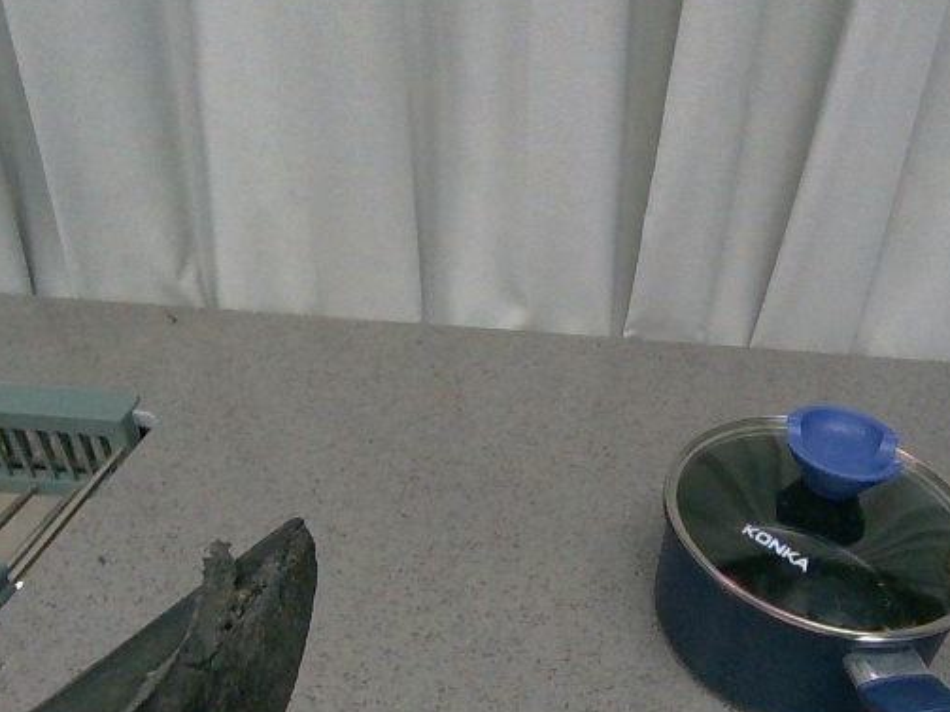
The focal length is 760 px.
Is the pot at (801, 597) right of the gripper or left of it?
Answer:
Right.
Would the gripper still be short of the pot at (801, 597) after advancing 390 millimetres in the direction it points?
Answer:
No.
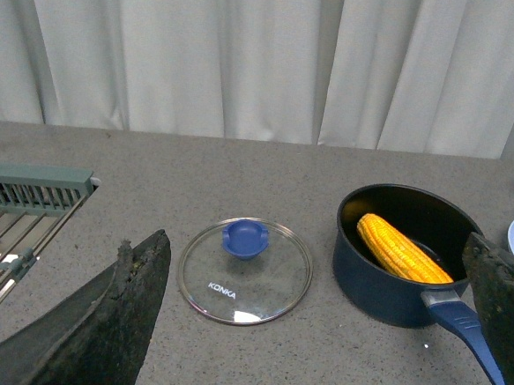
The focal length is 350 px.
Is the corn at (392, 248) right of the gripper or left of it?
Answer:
Right.
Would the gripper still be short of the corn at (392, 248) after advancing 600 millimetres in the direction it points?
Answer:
No.
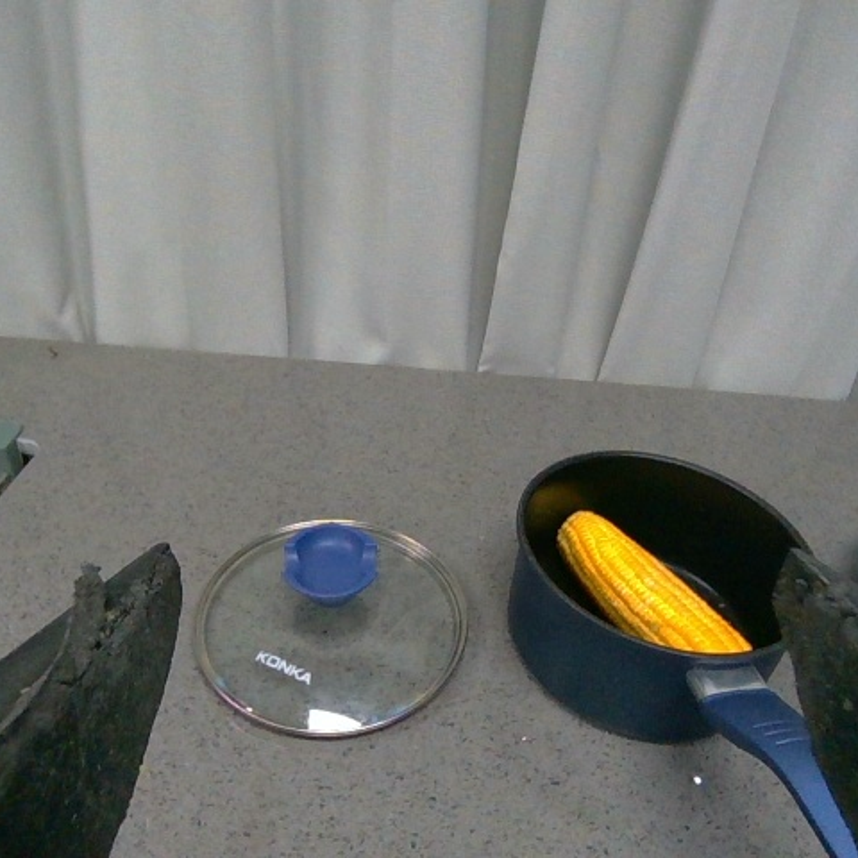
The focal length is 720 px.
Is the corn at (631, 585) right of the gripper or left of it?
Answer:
Right.
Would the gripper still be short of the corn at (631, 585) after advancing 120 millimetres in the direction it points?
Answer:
Yes.
